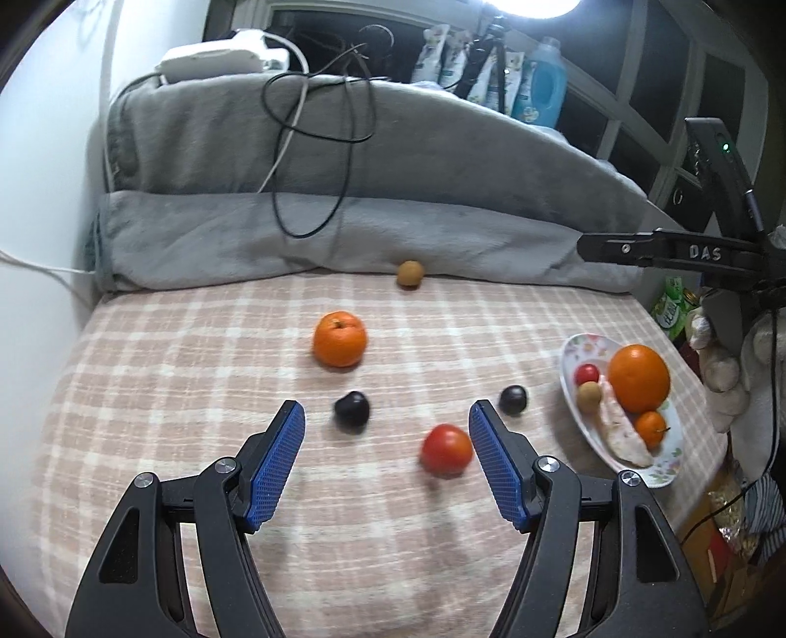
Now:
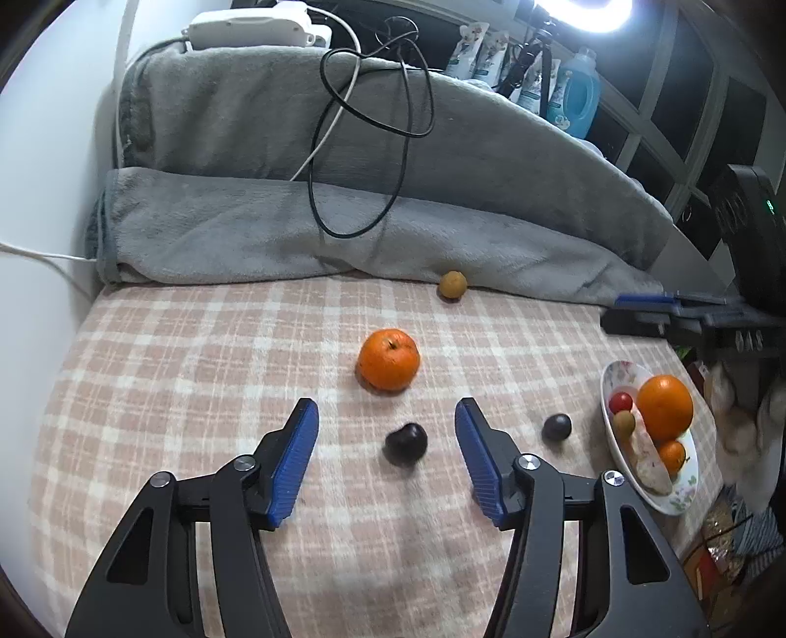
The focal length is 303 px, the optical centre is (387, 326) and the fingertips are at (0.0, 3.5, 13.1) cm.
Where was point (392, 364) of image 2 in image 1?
[337, 341]
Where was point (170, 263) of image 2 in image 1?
[157, 272]
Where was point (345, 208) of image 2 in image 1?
[304, 212]
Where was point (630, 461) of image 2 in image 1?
[600, 433]
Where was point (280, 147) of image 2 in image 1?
[246, 164]
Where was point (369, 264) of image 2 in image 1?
[329, 260]
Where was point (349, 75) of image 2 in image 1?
[298, 94]
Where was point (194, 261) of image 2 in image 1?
[177, 268]
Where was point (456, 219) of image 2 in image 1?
[409, 213]
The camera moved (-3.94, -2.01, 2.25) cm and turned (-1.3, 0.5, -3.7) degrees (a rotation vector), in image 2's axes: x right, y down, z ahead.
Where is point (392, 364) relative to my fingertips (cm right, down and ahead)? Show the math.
In image 1: (337, 341)
Lens distortion: small
Corrected for the turn = (337, 341) rotated by (1.3, -0.5, 3.7) degrees = (334, 331)
Disparity in x = 334 - 392 = -58 px
Pixels from centre = 334 - 387 = -53 px
Depth = (focal length × move right - pixels from centre × move ahead) / disparity = (303 × (-3.94) - (-53) × 2.25) / (-58) = (-1193.82 - (-119.25)) / (-58) = -1074.57 / (-58) = 18.5 cm
Right of the camera = (x - centre x) × depth / focal length = (392 - 387) × 18.5 / 303 = 0.3 cm
Down from the camera = (y - centre y) × depth / focal length = (364 - 326) × 18.5 / 303 = 2.3 cm
From the fingertips = (right, down, depth) - fingertips = (0.3, 2.3, 18.5) - (0.0, 3.5, 13.1) = (0.3, -1.2, 5.4) cm
Would the fingertips close on that exact spot? no
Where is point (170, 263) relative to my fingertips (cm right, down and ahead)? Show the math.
In image 1: (157, 272)
Lens distortion: too large to triangulate
Depth by eye ≈ 20.3 cm
Right of the camera ≈ -18.3 cm
Down from the camera ≈ -5.3 cm
From the fingertips = (right, down, depth) - fingertips = (-18.3, -5.3, 20.3) - (0.0, 3.5, 13.1) = (-18.3, -8.8, 7.2) cm
Would the fingertips close on that exact spot? no
